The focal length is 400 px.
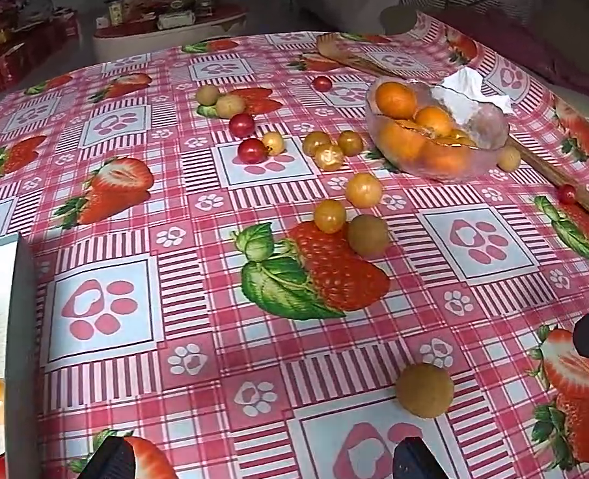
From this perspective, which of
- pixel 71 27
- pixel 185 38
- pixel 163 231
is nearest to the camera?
pixel 163 231

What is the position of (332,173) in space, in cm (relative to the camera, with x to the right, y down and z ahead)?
(3.0, -5.3, 31.3)

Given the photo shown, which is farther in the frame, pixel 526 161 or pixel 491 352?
pixel 526 161

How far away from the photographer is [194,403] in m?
0.17

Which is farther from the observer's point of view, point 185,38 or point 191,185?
point 185,38

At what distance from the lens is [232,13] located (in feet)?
5.53

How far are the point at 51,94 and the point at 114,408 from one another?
19.72 inches

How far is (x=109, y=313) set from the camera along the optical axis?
0.21 meters

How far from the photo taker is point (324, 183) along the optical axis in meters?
0.30

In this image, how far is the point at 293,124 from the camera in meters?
0.37

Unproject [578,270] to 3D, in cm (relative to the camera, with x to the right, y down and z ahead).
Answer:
(22.1, 0.9, 25.7)

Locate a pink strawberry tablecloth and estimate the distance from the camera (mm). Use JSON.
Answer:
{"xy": [260, 293], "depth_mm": 221}

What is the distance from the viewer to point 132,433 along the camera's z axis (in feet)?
0.52

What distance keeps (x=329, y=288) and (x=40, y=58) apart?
354.8 cm

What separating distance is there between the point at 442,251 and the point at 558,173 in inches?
8.11

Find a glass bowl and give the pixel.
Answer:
(438, 127)

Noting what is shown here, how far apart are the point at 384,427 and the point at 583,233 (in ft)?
0.87

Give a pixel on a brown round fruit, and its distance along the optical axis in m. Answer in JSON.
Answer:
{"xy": [424, 389], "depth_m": 0.163}

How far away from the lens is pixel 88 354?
0.614 feet

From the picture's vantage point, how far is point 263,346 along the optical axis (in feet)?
0.65
